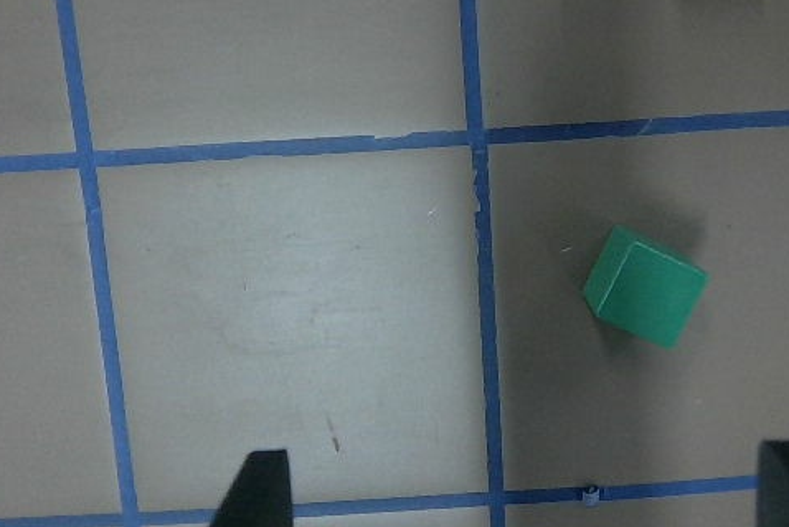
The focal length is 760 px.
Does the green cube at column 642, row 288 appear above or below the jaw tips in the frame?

The green cube at column 642, row 288 appears above the jaw tips in the frame.

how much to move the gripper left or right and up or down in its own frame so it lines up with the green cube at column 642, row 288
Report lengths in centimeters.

It's 9.2 centimeters to the right and 2.8 centimeters down.

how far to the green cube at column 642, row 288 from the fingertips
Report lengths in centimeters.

I'd put it at 28.8 centimeters.

